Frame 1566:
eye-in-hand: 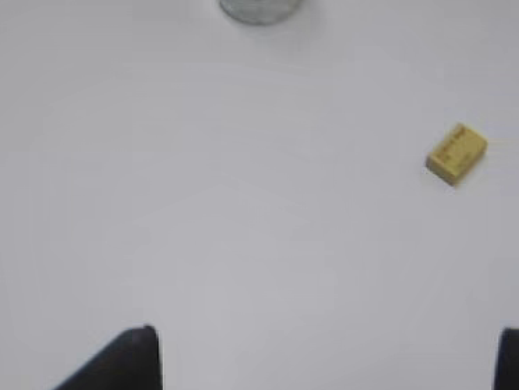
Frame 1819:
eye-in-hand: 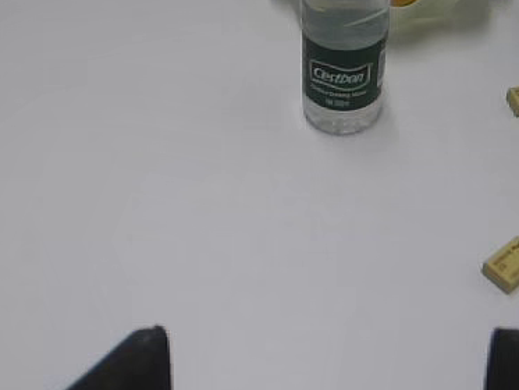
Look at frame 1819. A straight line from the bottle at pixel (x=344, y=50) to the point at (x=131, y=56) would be 8.1 inches long.
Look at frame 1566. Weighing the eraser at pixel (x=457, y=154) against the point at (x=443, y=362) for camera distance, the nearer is the point at (x=443, y=362).
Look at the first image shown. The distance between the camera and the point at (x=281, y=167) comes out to 15.1 inches.
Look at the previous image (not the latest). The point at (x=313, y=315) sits 13.1 inches from the camera.
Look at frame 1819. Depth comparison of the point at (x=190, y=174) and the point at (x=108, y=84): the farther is the point at (x=108, y=84).
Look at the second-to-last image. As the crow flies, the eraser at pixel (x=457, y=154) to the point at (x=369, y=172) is 1.9 inches.
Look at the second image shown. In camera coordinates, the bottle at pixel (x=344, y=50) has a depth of 16.8 inches.
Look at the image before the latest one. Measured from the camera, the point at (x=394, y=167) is 14.8 inches away.
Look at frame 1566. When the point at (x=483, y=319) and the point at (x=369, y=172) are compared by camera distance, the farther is the point at (x=369, y=172).
